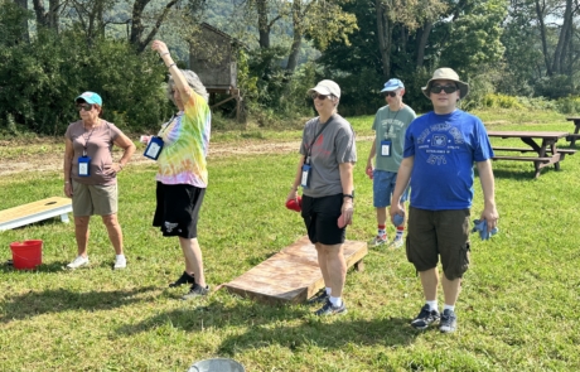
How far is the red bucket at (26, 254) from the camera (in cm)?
519.1
